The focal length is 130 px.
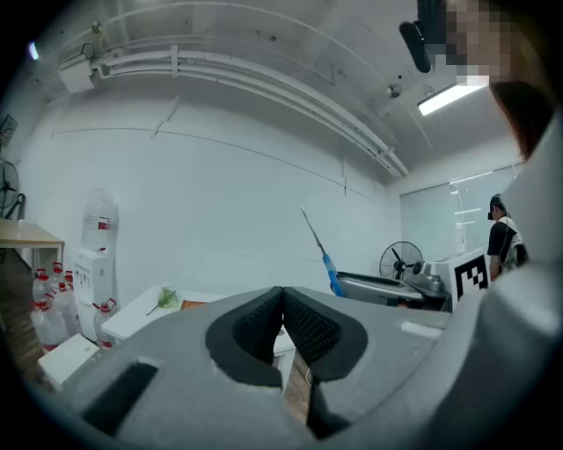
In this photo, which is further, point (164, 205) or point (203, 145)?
point (203, 145)

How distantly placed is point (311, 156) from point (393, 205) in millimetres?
2002

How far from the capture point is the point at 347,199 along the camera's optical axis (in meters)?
1.822

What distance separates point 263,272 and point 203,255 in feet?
1.884

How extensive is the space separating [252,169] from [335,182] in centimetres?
115.7

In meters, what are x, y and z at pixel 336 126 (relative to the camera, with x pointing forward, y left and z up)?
(1.418, -0.700, 1.263)

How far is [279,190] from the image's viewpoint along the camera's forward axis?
1.401m

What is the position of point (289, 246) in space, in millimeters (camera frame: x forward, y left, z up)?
(1376, -80, -241)

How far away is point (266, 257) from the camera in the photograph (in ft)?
4.155

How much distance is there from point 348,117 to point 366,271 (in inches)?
86.85

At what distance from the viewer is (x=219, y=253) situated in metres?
1.101

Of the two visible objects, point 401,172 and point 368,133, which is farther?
point 401,172

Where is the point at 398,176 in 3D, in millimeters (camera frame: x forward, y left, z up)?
(2059, -2323, 948)

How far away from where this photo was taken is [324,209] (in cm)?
161.9

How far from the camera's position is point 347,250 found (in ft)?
5.626

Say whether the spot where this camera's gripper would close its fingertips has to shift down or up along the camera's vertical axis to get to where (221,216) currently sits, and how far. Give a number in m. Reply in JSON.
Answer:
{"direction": "up", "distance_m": 0.117}

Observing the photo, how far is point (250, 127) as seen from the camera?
1.353 metres

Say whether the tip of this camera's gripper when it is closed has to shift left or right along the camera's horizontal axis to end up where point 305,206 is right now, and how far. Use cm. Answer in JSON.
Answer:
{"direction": "right", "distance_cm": 26.4}

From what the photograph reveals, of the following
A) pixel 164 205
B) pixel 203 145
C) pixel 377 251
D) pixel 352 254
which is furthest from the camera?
pixel 377 251

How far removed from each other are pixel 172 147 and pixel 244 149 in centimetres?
75.5

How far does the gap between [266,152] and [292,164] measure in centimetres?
33.4

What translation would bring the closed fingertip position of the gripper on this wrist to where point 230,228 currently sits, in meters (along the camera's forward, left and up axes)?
(1.052, 0.483, 0.013)

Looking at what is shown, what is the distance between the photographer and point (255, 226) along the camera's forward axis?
1.259 metres

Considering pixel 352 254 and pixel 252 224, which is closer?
pixel 252 224

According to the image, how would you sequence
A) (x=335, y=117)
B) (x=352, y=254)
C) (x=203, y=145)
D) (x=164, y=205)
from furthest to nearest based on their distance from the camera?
1. (x=352, y=254)
2. (x=335, y=117)
3. (x=203, y=145)
4. (x=164, y=205)

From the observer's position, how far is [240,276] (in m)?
1.146

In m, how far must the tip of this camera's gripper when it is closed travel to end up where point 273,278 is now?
1.260
